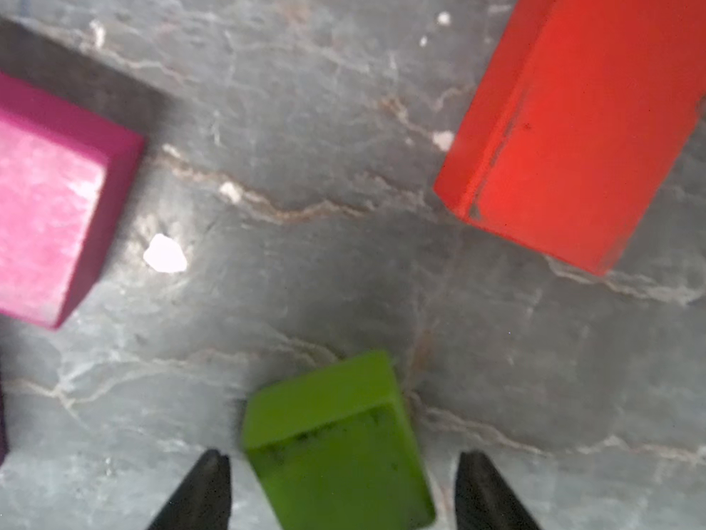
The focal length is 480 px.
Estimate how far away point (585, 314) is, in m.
0.098
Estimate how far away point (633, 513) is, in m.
0.116
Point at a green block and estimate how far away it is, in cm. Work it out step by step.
Position in the image: (329, 445)
Edges: (261, 485), (413, 434)
Size in the image = √((413 - 261)² + (485 - 434)²) = 160 px
Physical size ≈ 2.9 cm
Depth = focal length · physical size / size in the image = 480 · 2.9 / 160 = 8.7 cm
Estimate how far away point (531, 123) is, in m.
0.071
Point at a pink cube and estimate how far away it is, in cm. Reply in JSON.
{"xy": [1, 172], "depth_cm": 6.8}
